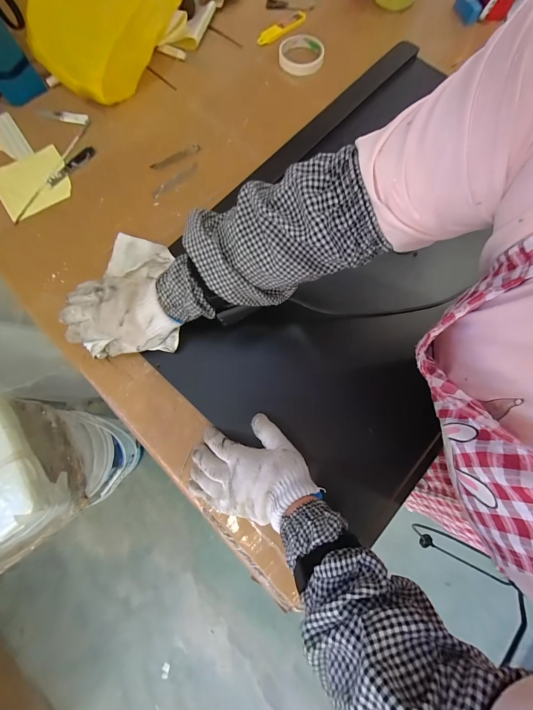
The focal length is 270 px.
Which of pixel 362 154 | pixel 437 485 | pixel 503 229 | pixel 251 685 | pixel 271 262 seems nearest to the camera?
pixel 503 229

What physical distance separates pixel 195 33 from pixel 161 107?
0.714ft

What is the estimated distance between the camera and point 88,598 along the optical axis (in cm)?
105.9

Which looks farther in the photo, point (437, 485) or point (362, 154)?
point (437, 485)

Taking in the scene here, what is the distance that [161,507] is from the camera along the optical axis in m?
1.16

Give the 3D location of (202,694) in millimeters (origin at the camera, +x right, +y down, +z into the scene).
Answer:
(-251, 1329, 1042)

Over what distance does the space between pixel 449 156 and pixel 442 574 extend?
1495 mm

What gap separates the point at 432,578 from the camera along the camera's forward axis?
1.07 meters

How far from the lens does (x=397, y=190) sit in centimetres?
18.6

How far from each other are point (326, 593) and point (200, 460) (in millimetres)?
195

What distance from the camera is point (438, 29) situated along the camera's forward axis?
0.67 m

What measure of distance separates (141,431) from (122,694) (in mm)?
1292

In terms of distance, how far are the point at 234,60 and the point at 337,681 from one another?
946 millimetres

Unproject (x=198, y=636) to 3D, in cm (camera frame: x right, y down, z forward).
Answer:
(-25.2, 105.3, 99.3)

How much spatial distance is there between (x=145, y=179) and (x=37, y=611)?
1537mm

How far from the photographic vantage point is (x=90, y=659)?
1.00 metres

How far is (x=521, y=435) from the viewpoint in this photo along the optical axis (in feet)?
0.56

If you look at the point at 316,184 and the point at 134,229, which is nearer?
the point at 316,184

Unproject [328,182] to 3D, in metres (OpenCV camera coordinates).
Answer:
(0.050, -0.140, 0.216)

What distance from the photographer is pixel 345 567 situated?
0.22 metres

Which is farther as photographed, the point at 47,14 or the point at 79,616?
the point at 79,616

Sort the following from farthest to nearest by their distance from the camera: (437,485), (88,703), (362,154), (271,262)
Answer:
(88,703)
(437,485)
(271,262)
(362,154)

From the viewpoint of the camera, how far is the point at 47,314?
40.6cm
